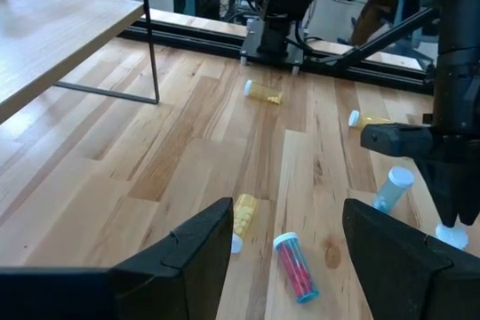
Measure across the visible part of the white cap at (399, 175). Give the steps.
True size ≈ 2.5 cm
Edges: (390, 171), (412, 182)
Apparent size = √((412 - 390)² + (182 - 171)²) = 25 px
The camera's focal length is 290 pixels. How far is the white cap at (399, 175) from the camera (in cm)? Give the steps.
Depth = focal length × true size / apparent size = 290 × 2.5 / 25 = 29.0 cm
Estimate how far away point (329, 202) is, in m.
0.355
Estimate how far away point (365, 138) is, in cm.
28.0
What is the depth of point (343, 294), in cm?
27.7
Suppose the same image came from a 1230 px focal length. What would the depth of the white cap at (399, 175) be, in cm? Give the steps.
Depth = focal length × true size / apparent size = 1230 × 2.5 / 25 = 123.0 cm
